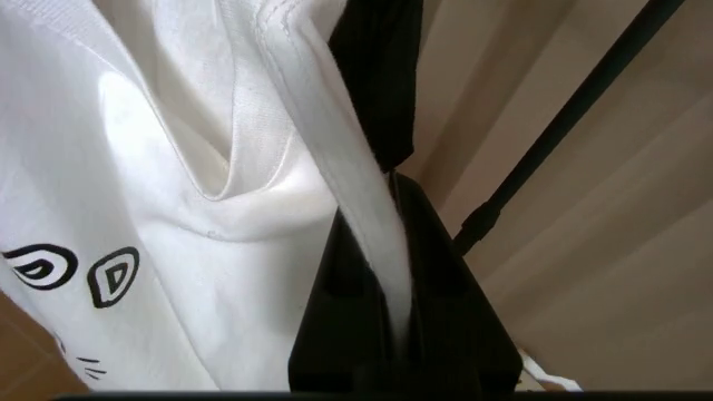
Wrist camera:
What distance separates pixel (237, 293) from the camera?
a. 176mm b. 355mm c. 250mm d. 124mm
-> a
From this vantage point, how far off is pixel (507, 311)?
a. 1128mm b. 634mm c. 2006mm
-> a
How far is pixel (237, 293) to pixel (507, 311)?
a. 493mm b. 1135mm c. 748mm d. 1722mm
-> b
